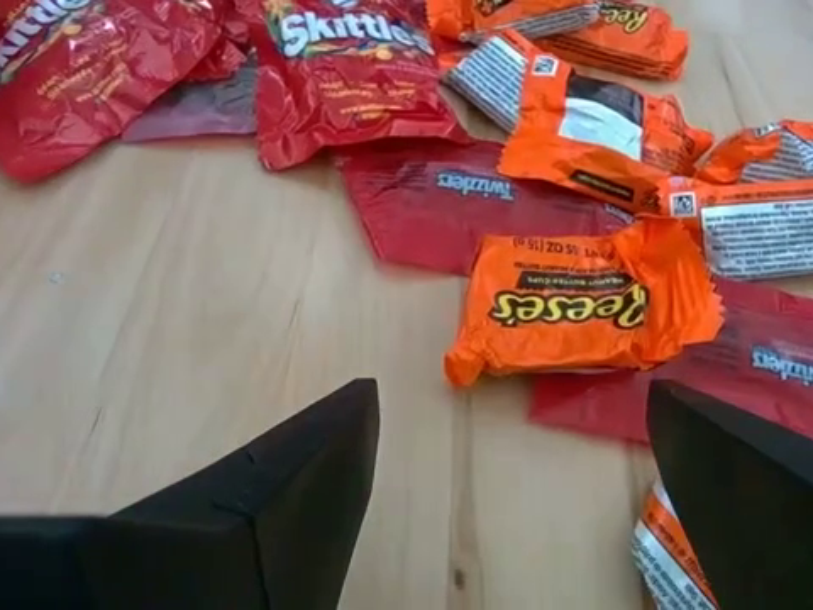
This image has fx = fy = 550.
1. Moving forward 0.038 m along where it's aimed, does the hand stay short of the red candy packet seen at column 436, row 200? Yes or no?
Yes.
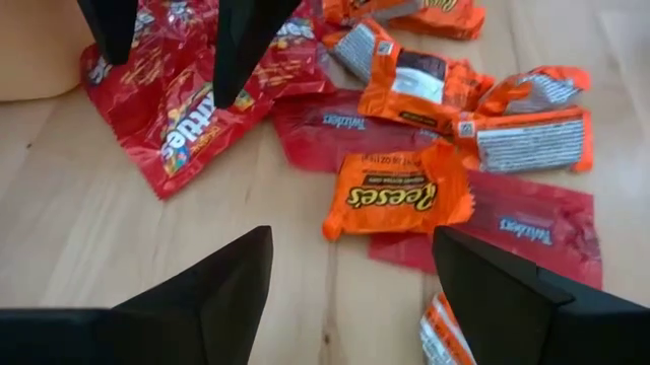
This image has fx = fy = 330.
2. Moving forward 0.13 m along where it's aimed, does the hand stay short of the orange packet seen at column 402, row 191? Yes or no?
No.
